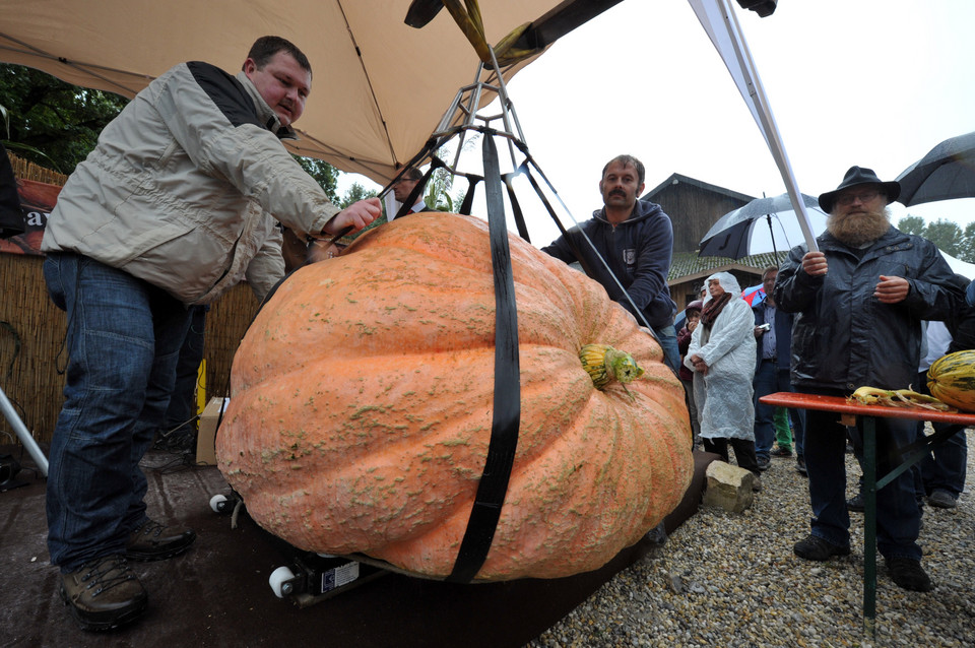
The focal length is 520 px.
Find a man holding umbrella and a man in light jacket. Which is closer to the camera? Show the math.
Man holding umbrella: at (859, 352), depth: about 224.8 cm
Man in light jacket: at (147, 280), depth: about 151.2 cm
Comparison: 151.2 < 224.8
Closer: man in light jacket
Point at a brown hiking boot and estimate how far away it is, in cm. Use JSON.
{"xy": [104, 593], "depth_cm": 128.0}
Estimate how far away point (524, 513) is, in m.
1.054
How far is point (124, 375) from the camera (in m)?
1.426
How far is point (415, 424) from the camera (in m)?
1.047
